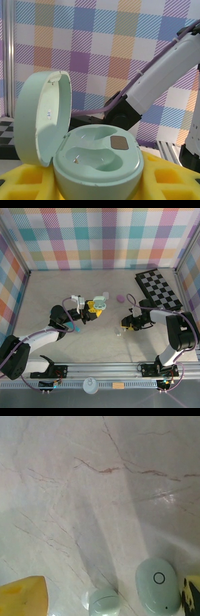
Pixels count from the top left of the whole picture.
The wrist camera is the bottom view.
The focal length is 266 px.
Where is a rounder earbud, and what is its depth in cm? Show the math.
Pixel: (104, 606)
Opposite edges: (89, 612), (119, 596)
Size in the image = √((119 - 89)² + (612 - 596)²) = 34 px
Actual size ≈ 1.7 cm
Distance = focal length · actual size / size in the image = 266 · 1.7 / 34 = 13.3 cm
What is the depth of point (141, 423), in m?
0.091
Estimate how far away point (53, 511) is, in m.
0.159
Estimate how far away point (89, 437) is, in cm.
11.4
